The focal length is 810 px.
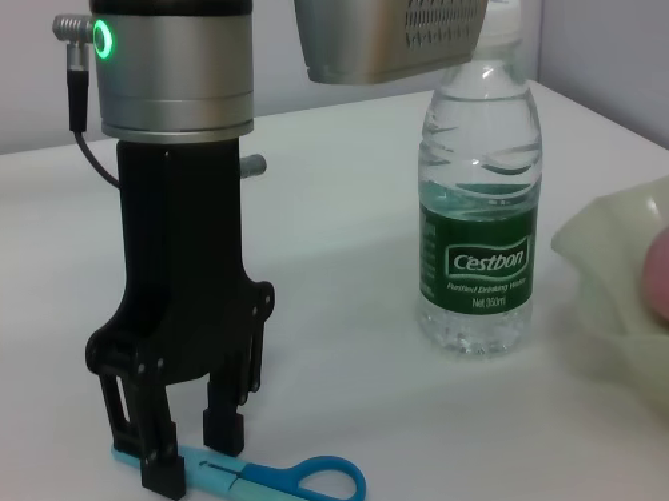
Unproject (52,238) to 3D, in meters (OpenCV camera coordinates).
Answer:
(-0.203, -0.009, 0.582)

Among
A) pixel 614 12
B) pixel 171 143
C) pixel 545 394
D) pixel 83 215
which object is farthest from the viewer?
pixel 614 12

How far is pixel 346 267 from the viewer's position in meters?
0.521

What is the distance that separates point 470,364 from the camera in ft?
1.390

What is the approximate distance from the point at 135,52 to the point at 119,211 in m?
0.365

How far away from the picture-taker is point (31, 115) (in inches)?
29.87

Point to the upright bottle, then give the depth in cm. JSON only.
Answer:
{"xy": [480, 191], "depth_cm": 38.2}

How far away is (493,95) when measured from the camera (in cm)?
37.4

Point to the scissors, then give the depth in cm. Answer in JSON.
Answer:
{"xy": [271, 489], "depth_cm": 34.4}

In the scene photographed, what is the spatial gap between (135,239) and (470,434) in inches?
7.16

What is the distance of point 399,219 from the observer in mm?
580

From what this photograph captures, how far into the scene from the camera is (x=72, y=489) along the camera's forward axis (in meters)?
0.358

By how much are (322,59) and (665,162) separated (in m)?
0.451

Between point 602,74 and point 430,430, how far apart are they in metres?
0.503

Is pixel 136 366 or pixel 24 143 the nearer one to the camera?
pixel 136 366

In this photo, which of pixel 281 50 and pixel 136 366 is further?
pixel 281 50

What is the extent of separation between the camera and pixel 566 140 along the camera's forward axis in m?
0.691

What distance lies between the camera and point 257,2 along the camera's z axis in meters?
0.774

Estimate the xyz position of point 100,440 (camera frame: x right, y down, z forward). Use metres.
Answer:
(-0.112, 0.091, 0.386)
